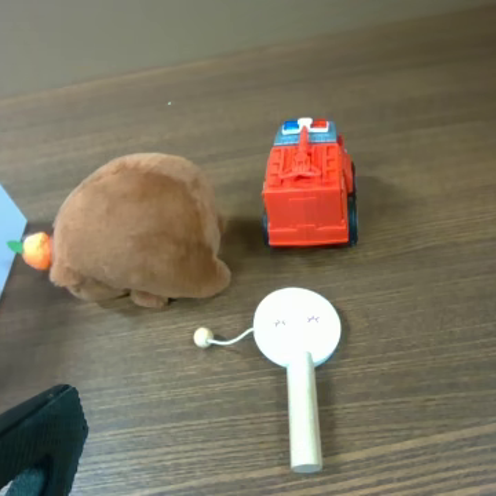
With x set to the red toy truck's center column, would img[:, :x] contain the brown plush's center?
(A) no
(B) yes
B
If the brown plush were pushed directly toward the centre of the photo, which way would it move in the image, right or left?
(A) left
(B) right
B
